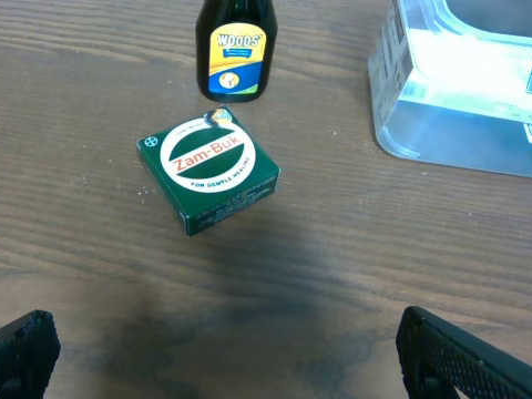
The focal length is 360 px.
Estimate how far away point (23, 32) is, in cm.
30.9
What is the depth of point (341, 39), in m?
0.32
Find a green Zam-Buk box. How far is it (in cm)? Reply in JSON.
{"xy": [210, 175], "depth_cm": 20.7}
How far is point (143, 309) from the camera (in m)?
0.19
